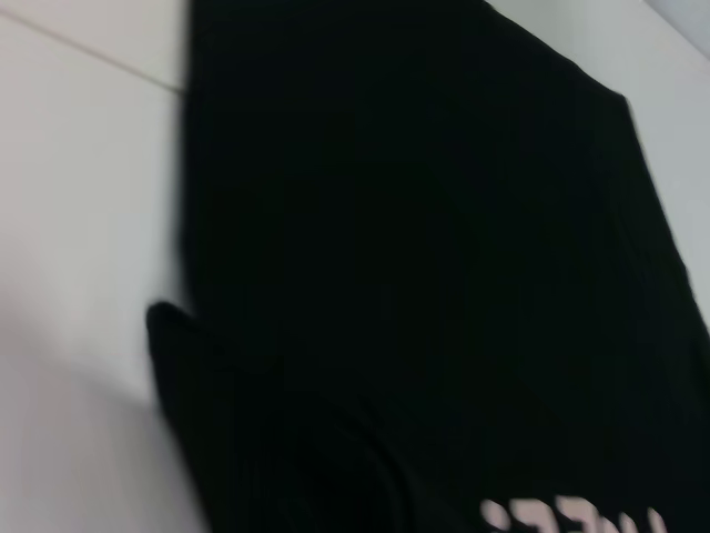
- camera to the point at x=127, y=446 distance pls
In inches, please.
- ~9.8 inches
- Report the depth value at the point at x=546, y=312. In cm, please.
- ~43.8 centimeters
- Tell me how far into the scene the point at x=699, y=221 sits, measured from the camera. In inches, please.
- ~27.9 inches
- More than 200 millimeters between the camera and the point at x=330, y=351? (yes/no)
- Yes
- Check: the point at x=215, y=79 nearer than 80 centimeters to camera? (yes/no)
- Yes
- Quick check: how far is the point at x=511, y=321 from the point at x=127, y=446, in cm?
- ~24.6 centimeters
